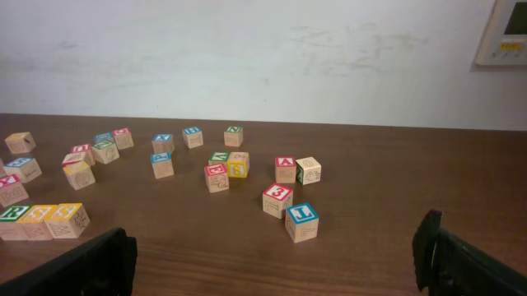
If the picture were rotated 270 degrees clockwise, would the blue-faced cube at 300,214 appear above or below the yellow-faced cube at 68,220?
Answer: Above.
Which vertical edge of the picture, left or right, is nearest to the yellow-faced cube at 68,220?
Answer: Left.
